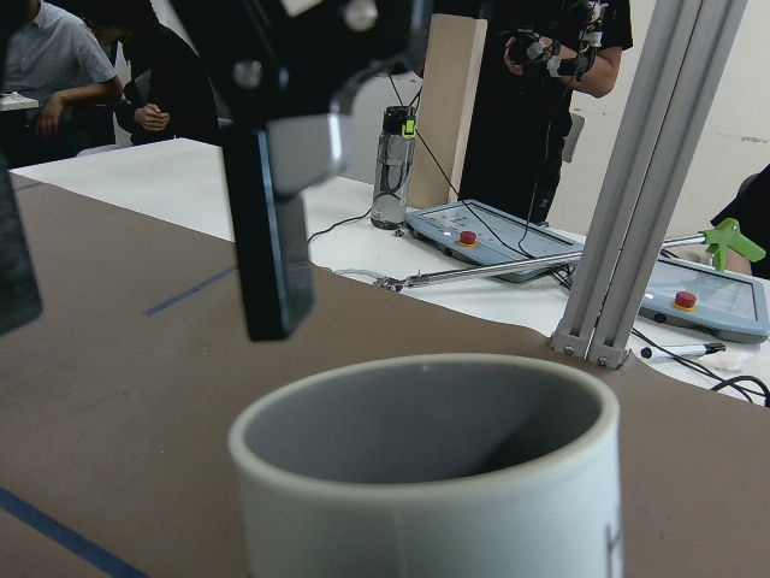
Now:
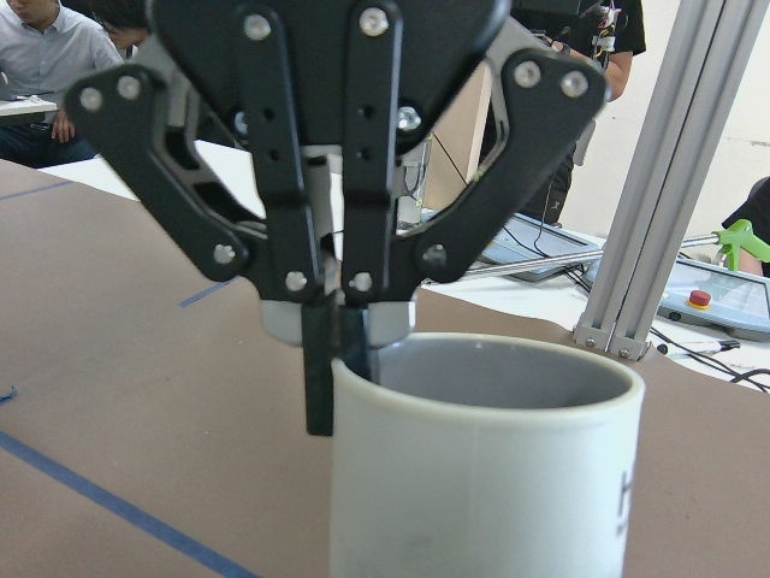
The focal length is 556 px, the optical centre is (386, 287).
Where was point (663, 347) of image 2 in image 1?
[647, 351]
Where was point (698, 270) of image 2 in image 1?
[685, 270]
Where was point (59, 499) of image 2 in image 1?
out of view
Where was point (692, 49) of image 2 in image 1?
[670, 48]
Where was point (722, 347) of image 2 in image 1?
[707, 350]
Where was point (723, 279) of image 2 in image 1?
[710, 280]
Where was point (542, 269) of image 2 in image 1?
[526, 270]
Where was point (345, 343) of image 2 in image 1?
moved
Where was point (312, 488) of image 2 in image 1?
hidden
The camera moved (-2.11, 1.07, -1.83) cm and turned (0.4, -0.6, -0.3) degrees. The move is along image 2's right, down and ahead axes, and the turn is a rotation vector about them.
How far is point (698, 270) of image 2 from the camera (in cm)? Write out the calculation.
In image 1: (685, 270)
Lens distortion: small
Without the rotation = (685, 270) rotated by (-0.4, 0.6, 0.3) degrees = (693, 275)
Parallax in x = 693 - 698 = -5 px, too small to triangulate
Depth ≈ 101.9 cm
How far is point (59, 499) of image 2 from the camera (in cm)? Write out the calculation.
In image 1: out of view, so can't triangulate
Depth ≈ 34.0 cm
